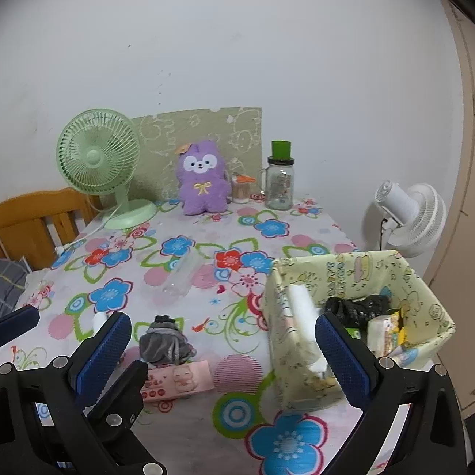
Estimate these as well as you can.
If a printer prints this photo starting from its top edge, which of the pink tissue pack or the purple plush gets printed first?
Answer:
the purple plush
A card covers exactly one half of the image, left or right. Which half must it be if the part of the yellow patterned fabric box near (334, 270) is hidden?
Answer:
right
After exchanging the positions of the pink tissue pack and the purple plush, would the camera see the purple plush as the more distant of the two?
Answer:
no
